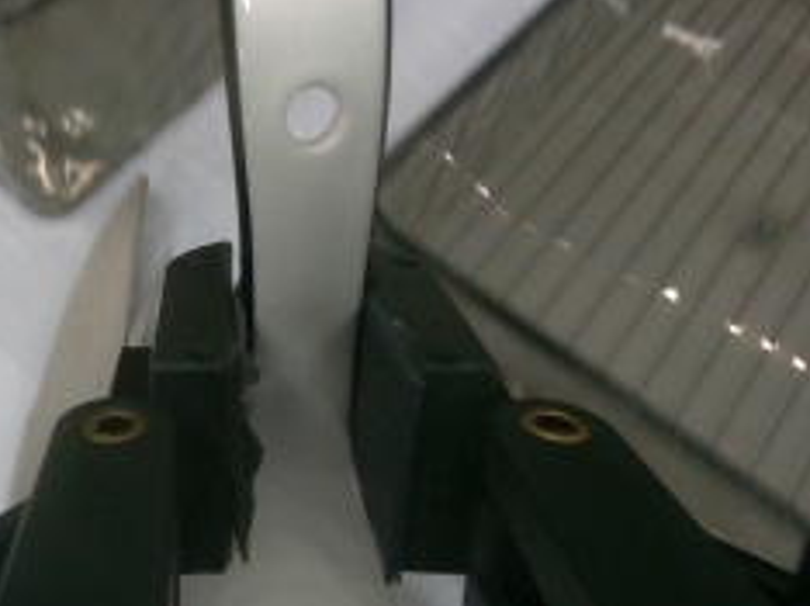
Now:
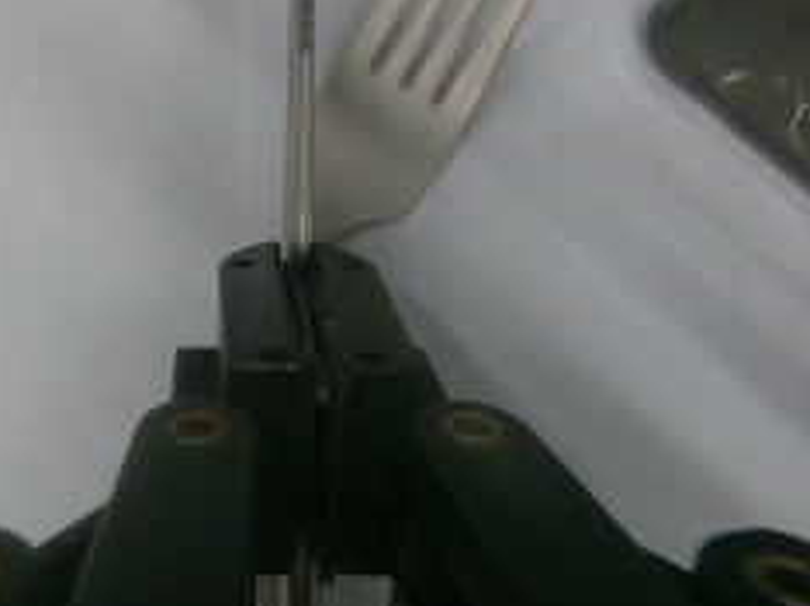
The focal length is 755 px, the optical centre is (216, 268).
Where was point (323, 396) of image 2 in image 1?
on the gripper
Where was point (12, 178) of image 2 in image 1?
out of view
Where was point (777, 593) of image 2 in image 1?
on the gripper
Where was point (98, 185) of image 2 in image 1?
out of view
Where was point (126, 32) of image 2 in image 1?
out of view
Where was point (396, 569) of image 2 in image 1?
on the gripper
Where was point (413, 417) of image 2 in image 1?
on the gripper
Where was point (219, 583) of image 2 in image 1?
on the gripper
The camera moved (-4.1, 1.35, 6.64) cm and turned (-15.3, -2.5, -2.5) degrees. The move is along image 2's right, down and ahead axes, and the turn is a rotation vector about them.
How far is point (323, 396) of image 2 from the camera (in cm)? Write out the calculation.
In image 1: it moves with the camera, so can't triangulate
Estimated depth ≈ 7.9 cm
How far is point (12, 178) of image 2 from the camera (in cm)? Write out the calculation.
In image 1: out of view, so can't triangulate
Estimated depth ≈ 12.6 cm
